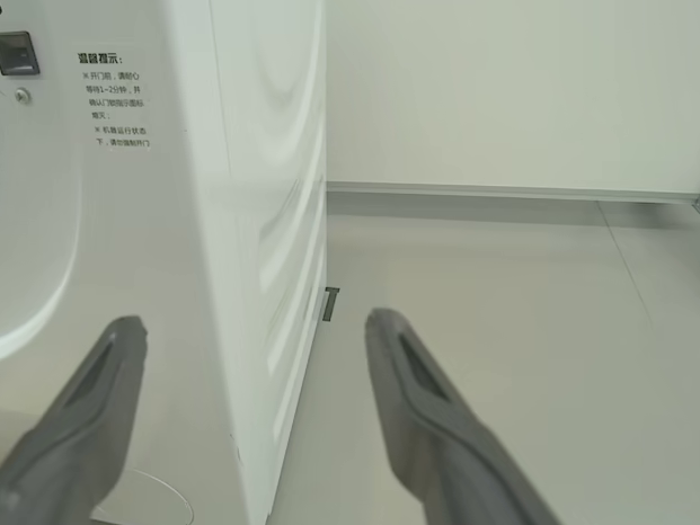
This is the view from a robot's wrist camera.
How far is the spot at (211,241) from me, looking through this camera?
~305 millimetres
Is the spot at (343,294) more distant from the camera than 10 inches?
yes
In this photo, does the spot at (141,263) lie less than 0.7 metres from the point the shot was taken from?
yes
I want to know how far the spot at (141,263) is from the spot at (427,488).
~262 millimetres
